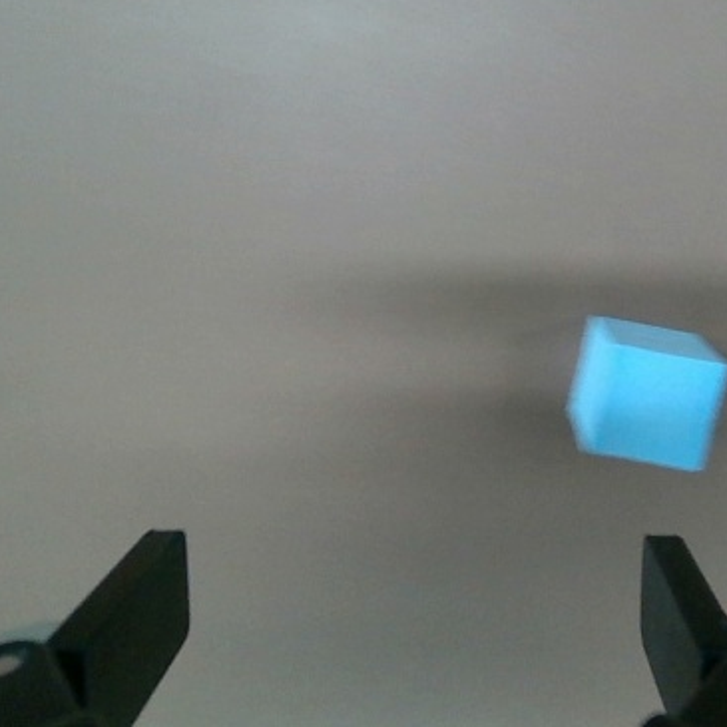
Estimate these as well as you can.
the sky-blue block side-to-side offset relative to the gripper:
Right 102 mm
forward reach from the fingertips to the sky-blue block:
227 mm
